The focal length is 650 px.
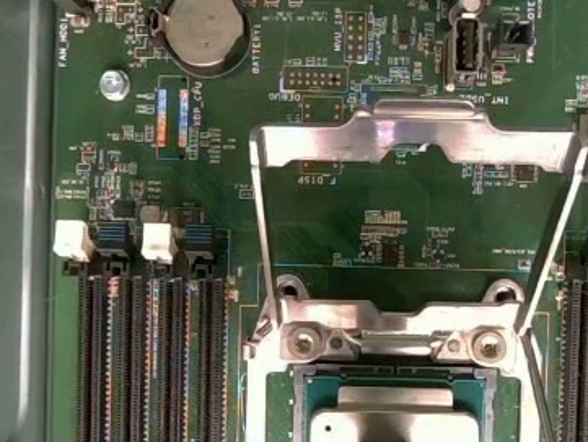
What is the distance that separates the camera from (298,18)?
0.173 metres

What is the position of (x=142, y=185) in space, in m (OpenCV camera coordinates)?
(-0.039, -0.009, 0.175)

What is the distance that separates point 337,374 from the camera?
162mm

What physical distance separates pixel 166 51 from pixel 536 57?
0.319 ft

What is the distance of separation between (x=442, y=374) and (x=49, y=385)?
0.102m

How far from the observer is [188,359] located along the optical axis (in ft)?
0.555

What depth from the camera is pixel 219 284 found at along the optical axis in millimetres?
169

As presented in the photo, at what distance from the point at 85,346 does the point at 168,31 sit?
0.274 ft

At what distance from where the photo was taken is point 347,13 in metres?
0.172

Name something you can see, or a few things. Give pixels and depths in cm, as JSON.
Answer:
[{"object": "motherboard", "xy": [373, 234], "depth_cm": 16.8}]

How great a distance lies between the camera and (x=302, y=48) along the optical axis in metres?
0.172

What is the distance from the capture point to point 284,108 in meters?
0.172

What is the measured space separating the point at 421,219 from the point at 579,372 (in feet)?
0.188

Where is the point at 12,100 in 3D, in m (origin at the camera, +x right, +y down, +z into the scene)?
(-0.068, -0.029, 0.164)

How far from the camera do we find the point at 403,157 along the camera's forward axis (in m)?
0.168
